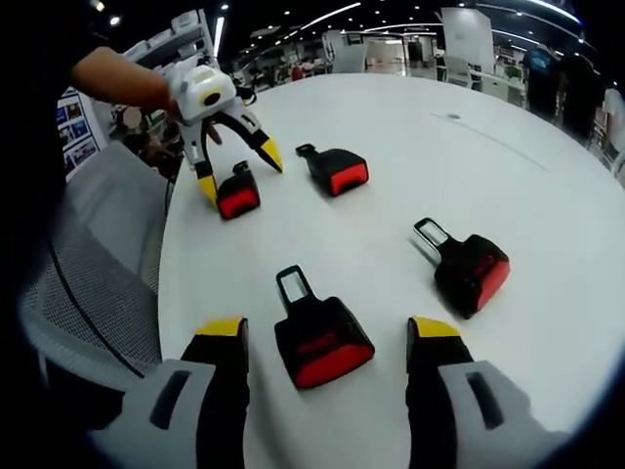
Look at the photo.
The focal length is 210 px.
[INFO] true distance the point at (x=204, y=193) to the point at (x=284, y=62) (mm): 5301
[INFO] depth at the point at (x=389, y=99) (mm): 498
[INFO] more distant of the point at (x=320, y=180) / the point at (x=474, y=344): point at (x=320, y=180)
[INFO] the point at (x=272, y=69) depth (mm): 3755
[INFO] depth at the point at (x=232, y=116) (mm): 235
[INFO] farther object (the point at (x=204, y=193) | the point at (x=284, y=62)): point at (x=284, y=62)
